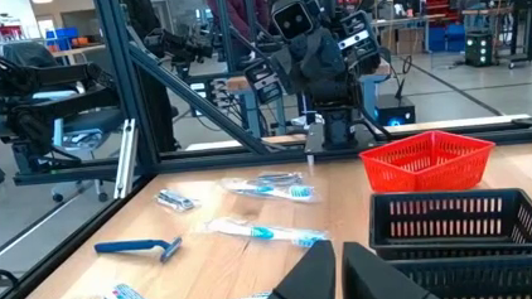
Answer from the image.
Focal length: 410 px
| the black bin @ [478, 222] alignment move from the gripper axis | Right 7 inches, down 5 inches |
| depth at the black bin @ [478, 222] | 17 inches |
